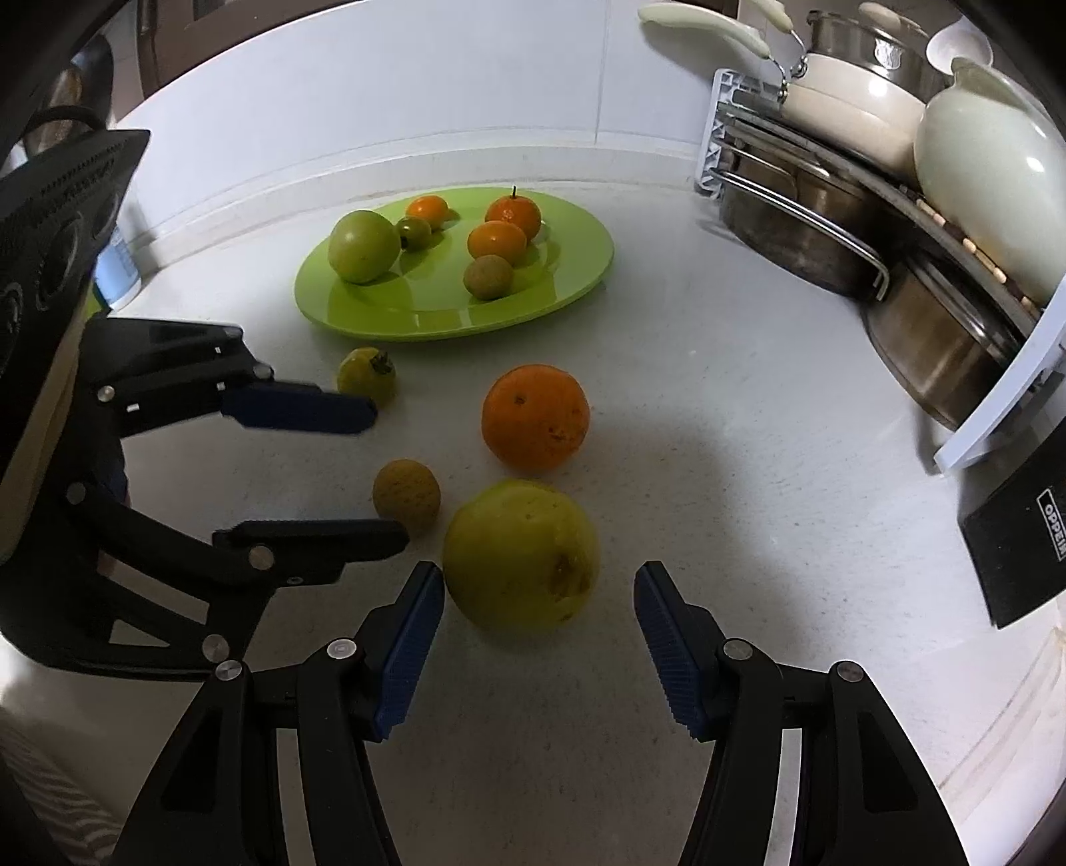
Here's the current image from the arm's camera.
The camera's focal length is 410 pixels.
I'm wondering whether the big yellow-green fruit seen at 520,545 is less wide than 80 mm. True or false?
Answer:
True
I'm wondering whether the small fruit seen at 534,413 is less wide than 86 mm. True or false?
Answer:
True
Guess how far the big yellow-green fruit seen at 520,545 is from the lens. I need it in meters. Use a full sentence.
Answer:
The big yellow-green fruit seen at 520,545 lies at roughly 0.104 m from the camera.
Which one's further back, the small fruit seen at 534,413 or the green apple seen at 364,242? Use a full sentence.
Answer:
Of the two, the small fruit seen at 534,413 and the green apple seen at 364,242, the farther is the green apple.
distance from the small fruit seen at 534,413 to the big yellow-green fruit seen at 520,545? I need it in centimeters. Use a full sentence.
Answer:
The distance of the small fruit seen at 534,413 from the big yellow-green fruit seen at 520,545 is about 5.6 cm.
